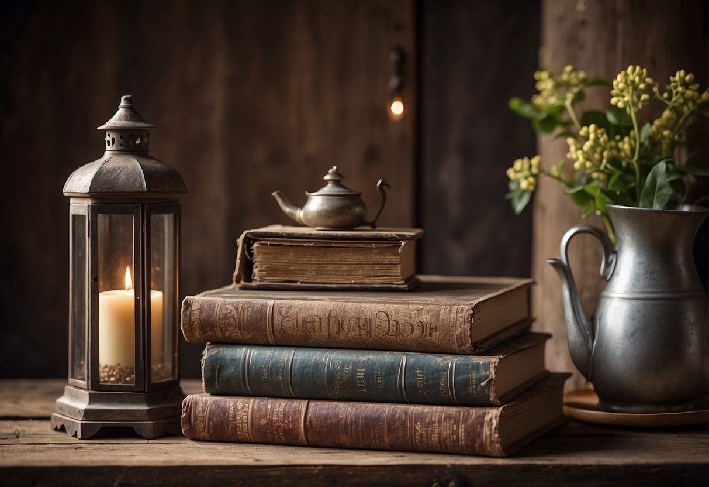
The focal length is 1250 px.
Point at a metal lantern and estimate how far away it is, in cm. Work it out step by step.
Position in the image: (123, 289)
Endpoints: (120, 425), (128, 96)
Apparent size = √((128 - 120)² + (425 - 96)²) = 329 px
Real size ≈ 25.6 cm
Distance = focal length · real size / apparent size = 1250 · 25.6 / 329 = 97.3 cm
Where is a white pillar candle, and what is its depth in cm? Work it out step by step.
Position in the image: (126, 326)
Endpoints: (125, 366), (128, 268)
Apparent size = √((128 - 125)² + (366 - 268)²) = 98 px
Real size ≈ 7.6 cm
Distance = focal length · real size / apparent size = 1250 · 7.6 / 98 = 96.9 cm
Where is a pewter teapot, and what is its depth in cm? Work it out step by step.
Position in the image: (332, 205)
Endpoints: (280, 208), (386, 203)
Apparent size = √((386 - 280)² + (208 - 203)²) = 106 px
Real size ≈ 8.4 cm
Distance = focal length · real size / apparent size = 1250 · 8.4 / 106 = 99.1 cm
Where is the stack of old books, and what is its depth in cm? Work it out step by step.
Position in the image: (366, 351)
Endpoints: (182, 326), (564, 377)
Apparent size = √((564 - 182)² + (377 - 326)²) = 385 px
Real size ≈ 29.1 cm
Distance = focal length · real size / apparent size = 1250 · 29.1 / 385 = 94.5 cm
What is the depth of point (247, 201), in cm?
126.8
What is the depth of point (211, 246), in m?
1.274
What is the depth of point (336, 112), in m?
1.254
